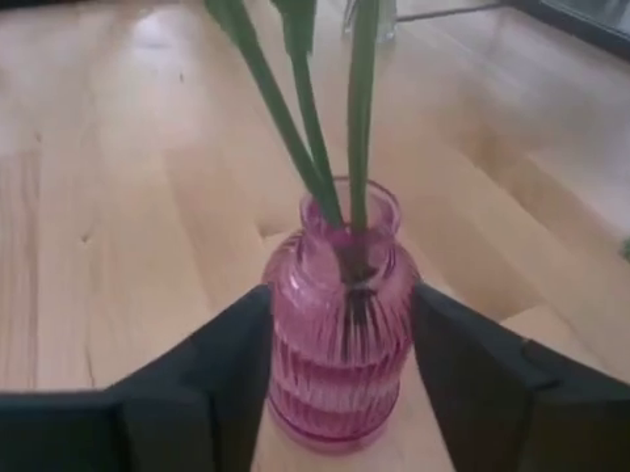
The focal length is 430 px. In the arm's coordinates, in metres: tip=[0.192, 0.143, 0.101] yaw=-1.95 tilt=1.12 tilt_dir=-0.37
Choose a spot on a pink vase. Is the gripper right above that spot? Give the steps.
Pink vase: pixel (343, 334)
Going straight down, the gripper lands at: (347, 340)
Offset right in the image ~ -0.002 m
Offset up in the image ~ 0.001 m
Image right, in the arm's axes = (cos(yaw), sin(yaw)) = (cos(-1.95), sin(-1.95)) = (-0.370, -0.929)
Image up, in the arm's axes = (-sin(yaw), cos(yaw)) = (0.929, -0.370)
Move = offset right * image right + offset up * image up = -0.002 * (-0.370, -0.929) + 0.001 * (0.929, -0.370) = (0.002, 0.001) m
Goal = tip + move = (0.192, 0.143) + (0.002, 0.001) = (0.194, 0.144) m
Length of the move = sqrt(0.002**2 + 0.001**2) = 0.002 m
Lined up (within 0.02 m)? 0.002 < 0.02, so yes
